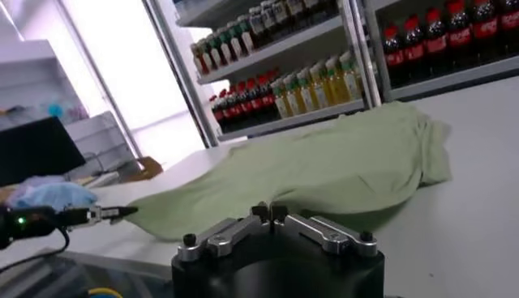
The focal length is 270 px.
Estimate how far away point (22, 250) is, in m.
0.772
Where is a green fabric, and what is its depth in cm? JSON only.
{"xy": [352, 168], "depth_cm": 46.1}
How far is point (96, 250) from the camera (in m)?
0.547
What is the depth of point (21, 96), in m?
2.899
